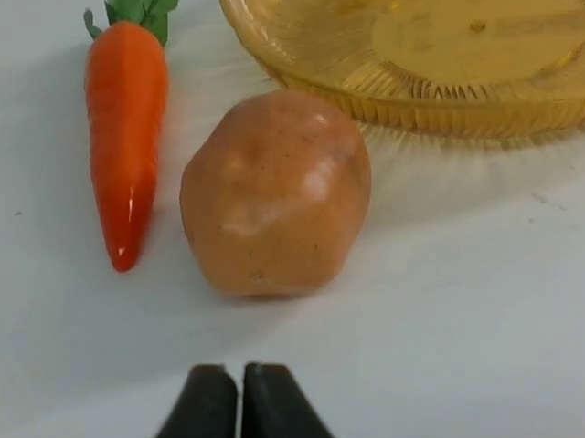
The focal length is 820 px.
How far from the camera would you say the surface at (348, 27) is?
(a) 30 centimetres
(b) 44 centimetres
(b)
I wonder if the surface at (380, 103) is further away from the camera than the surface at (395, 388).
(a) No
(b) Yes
(b)
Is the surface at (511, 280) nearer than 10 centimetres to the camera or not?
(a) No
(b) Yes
(a)
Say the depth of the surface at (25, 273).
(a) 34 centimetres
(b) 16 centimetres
(a)
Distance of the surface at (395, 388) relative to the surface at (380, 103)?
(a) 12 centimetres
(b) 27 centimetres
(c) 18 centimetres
(a)
